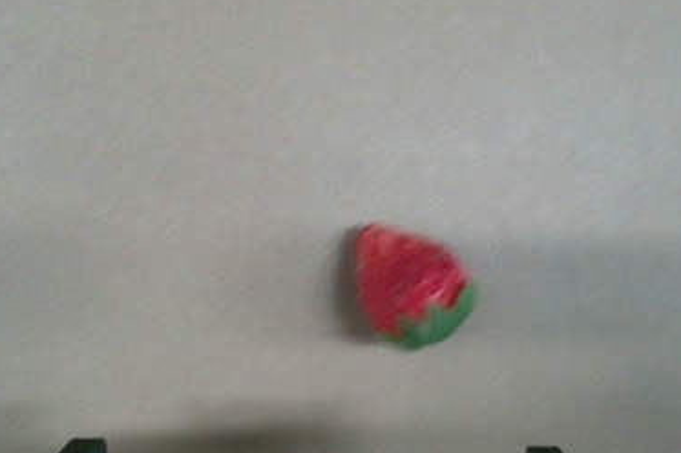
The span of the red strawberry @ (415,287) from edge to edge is 1.3 inches.
